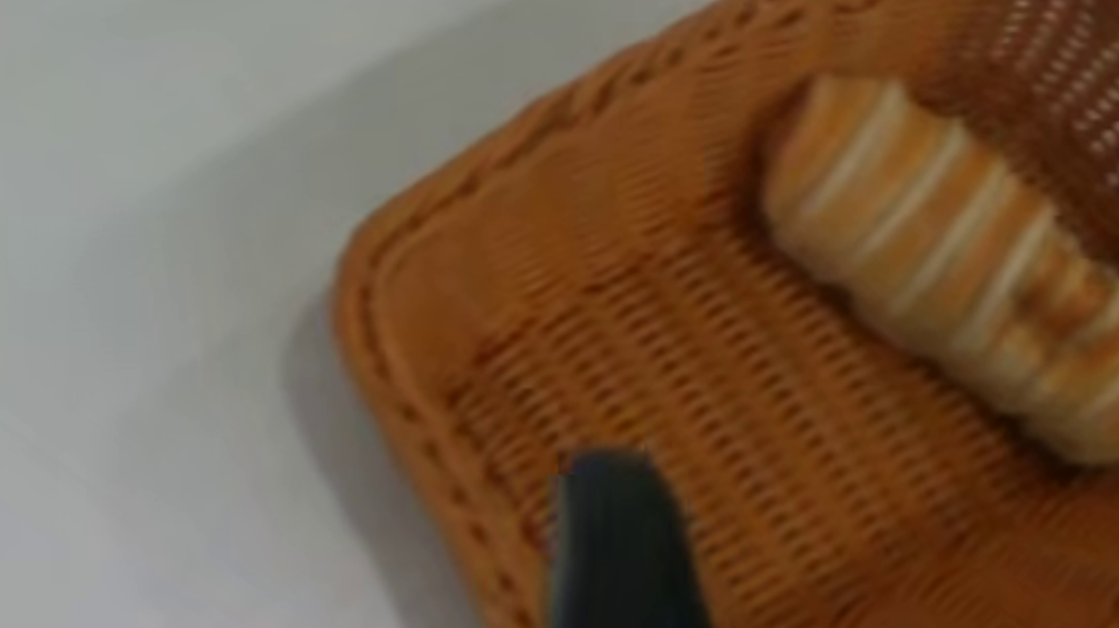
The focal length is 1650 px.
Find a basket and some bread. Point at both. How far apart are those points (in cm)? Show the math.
Basket: at (931, 591), depth: about 49.5 cm
Bread: at (888, 200), depth: about 49.6 cm
Difference across the image: about 11.7 cm
Depth difference = 49.6 - 49.5 = 0.1 cm
Straight-line distance = sqrt(difference across the image^2 + depth difference^2) = sqrt(11.7^2 + 0.1^2) = 11.7 cm
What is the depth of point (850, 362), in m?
0.526
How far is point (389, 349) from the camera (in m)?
0.434
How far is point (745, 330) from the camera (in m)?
0.528
